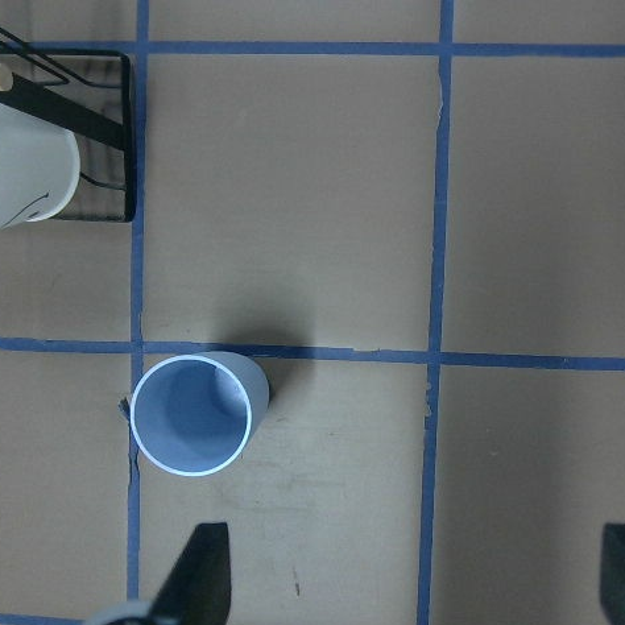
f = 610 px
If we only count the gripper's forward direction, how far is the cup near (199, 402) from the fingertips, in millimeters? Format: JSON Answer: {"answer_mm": 313}
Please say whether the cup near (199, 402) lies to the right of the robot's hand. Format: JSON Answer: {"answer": false}
